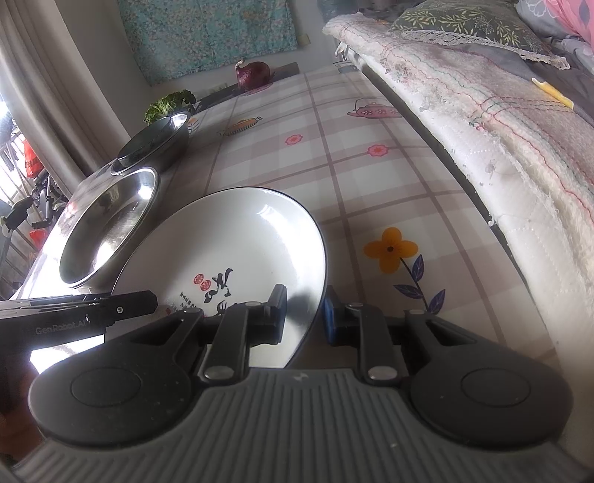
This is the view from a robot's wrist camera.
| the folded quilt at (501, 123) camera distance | 15.6cm |
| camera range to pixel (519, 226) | 14.0cm |
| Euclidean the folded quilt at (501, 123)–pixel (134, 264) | 30.5cm |
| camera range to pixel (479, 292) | 13.9cm |
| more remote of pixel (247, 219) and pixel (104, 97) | pixel (104, 97) |
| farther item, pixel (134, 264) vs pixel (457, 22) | pixel (457, 22) |
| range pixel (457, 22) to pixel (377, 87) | 19.2cm |
